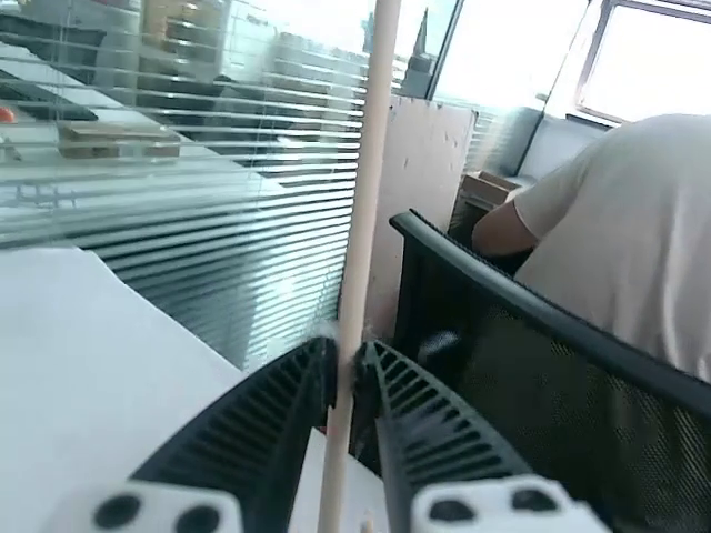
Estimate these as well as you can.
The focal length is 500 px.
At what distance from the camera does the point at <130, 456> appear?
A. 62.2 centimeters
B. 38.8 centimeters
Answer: B.
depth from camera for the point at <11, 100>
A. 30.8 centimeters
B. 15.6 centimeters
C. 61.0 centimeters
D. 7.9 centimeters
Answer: C.
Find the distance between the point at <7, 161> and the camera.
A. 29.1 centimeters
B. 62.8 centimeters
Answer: B.
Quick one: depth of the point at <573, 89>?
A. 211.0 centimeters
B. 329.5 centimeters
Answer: A.
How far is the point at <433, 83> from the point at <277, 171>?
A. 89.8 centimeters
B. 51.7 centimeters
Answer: B.
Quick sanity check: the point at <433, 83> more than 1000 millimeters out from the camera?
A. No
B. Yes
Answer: B.
